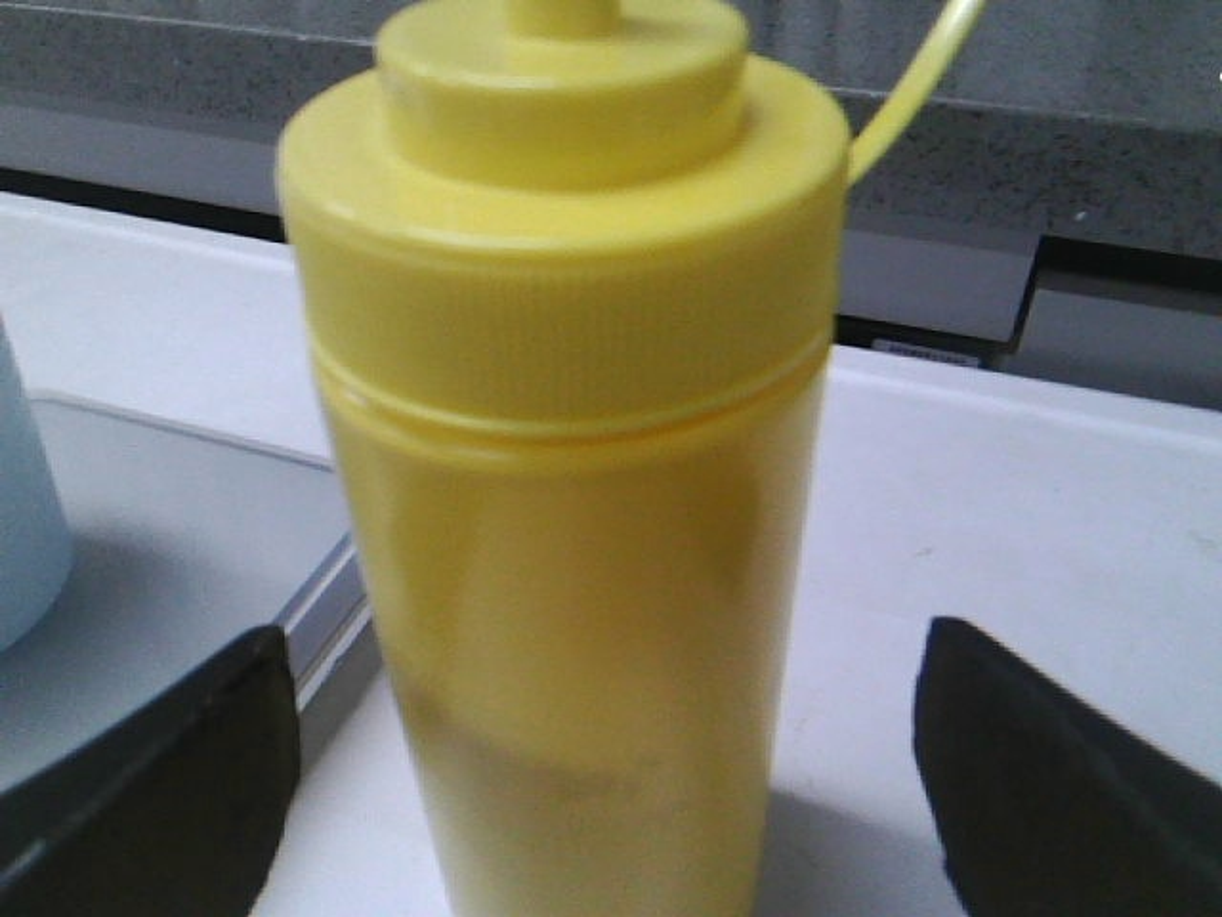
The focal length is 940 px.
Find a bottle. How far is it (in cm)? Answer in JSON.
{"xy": [566, 218], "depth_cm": 8.4}
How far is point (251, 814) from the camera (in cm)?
10.1
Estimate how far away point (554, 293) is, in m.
0.084
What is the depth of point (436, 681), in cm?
12.2
